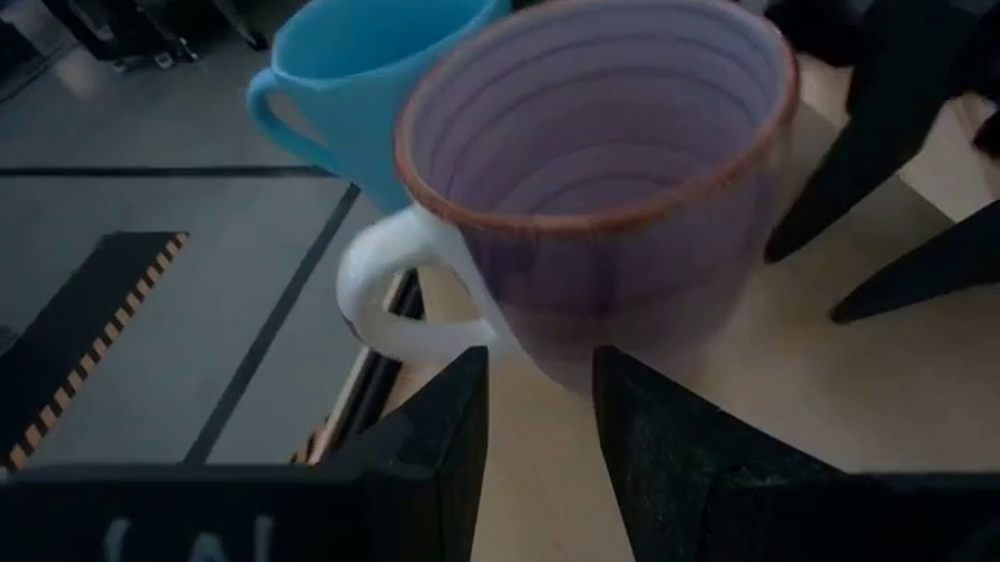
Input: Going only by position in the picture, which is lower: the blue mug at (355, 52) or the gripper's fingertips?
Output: the gripper's fingertips
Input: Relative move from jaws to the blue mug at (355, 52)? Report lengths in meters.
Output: left: 0.074m, then up: 0.076m, then forward: 0.140m
